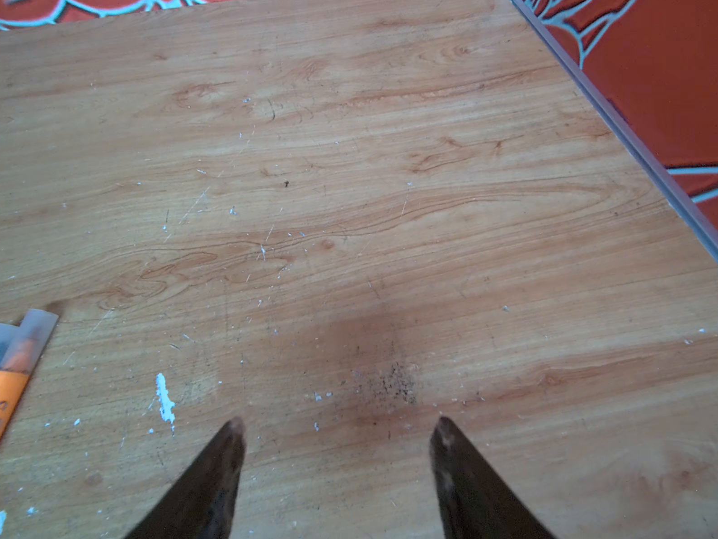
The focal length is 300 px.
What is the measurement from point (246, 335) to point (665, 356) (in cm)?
25.7

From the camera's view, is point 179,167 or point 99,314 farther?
point 179,167

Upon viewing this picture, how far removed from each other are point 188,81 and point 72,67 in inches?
5.17

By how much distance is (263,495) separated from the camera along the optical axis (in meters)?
0.159

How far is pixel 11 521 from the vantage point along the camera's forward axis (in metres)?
0.147

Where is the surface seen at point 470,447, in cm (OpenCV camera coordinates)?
(2.8, 4.2, 8.1)

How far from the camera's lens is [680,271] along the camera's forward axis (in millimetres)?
224

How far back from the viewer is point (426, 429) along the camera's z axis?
17.6 centimetres

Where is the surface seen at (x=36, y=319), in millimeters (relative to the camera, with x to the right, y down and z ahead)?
(-203, 30, 177)

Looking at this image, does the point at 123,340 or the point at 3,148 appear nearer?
the point at 123,340

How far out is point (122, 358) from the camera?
181 millimetres

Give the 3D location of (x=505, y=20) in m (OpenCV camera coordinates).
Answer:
(0.161, -0.259, 0.341)

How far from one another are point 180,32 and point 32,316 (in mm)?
310

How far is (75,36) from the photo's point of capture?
1.026ft

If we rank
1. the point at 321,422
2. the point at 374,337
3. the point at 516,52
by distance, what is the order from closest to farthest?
the point at 321,422 < the point at 374,337 < the point at 516,52

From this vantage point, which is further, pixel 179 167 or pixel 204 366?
pixel 179 167

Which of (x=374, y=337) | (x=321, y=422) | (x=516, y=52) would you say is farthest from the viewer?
(x=516, y=52)

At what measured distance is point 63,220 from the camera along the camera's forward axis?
21.8cm

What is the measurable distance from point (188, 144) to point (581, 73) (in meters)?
0.454

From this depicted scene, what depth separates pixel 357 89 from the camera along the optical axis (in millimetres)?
289

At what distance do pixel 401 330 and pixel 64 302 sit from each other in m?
0.228

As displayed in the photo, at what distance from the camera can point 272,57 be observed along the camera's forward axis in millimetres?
305

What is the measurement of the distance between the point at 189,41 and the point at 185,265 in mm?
262
